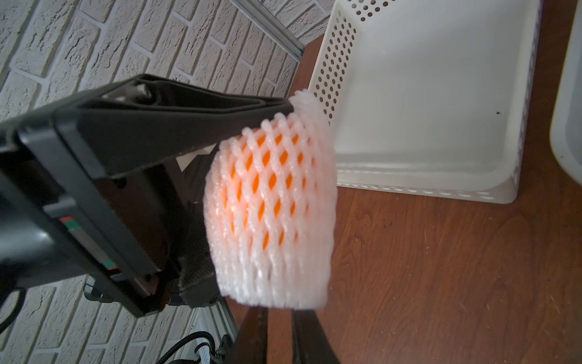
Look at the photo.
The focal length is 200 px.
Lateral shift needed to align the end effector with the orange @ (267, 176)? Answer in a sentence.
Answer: Laterally, the orange lies away from the gripper tips by 0.6 centimeters left.
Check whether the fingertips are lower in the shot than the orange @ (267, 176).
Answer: Yes.
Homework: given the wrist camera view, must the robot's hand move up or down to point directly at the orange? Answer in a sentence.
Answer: To point straight at the orange, the robot's hand shifts in its camera picture up.
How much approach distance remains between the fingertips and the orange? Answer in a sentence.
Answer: The approach-axis offset between the TCP and the orange is 0.5 centimeters.
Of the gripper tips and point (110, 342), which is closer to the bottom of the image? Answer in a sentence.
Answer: Point (110, 342) is nearer the bottom of the image than the gripper tips.
